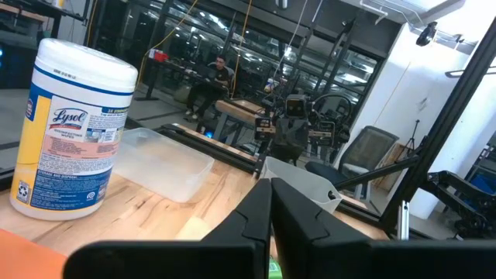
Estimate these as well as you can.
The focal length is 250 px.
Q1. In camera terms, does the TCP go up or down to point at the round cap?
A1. up

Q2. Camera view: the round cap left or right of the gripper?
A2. left

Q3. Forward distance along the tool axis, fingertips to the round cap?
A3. 0.190 m

